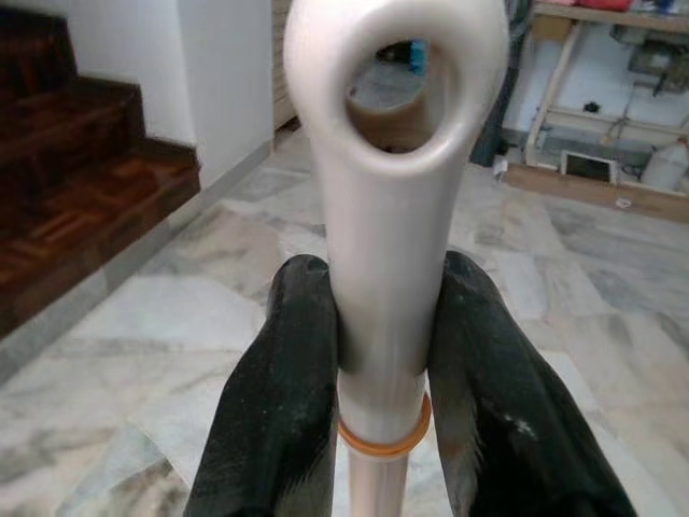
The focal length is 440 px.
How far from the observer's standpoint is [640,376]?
1.05m

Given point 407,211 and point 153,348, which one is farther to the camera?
point 153,348

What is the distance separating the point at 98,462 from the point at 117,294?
44.9 centimetres

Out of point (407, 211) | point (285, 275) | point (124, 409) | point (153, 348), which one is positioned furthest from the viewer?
point (153, 348)

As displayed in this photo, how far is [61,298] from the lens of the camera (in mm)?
980

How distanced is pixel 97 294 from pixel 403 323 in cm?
118.4

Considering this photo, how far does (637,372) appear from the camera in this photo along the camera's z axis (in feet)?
3.49

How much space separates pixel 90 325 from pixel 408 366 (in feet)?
3.70

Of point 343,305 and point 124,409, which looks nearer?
point 343,305

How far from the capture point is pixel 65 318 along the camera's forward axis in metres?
1.00

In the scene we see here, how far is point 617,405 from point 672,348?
0.32m

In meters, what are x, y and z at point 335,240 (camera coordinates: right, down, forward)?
(-0.002, -0.003, 0.073)

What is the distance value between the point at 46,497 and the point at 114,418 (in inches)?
5.99

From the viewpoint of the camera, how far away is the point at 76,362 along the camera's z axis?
942 mm

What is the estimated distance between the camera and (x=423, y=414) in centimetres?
11.1

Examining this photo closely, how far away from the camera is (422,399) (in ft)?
0.34

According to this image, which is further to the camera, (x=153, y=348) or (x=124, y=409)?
(x=153, y=348)

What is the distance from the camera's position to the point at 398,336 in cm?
8.2

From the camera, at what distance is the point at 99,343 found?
0.99 metres

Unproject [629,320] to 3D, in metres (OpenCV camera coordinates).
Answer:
(0.784, 0.177, 1.219)

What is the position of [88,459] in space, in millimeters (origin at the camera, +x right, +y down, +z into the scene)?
(-468, 367, 794)

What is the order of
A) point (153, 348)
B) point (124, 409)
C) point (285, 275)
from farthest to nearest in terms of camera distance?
1. point (153, 348)
2. point (124, 409)
3. point (285, 275)
